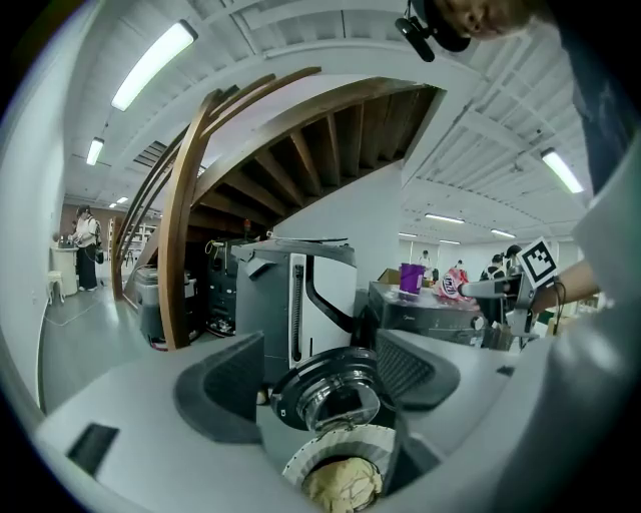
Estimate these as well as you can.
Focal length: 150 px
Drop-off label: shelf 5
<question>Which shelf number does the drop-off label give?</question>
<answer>The drop-off label gives shelf 5.</answer>
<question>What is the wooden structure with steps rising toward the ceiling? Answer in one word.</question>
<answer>Staircase</answer>
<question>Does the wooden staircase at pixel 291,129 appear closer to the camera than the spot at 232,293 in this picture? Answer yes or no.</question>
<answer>yes</answer>
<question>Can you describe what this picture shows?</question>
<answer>A fisheye view from a gripper shows an indoor workspace with white walls, ceiling lights, various equipment, and a few people around.</answer>
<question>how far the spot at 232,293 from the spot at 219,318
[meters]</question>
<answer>0.35 m</answer>
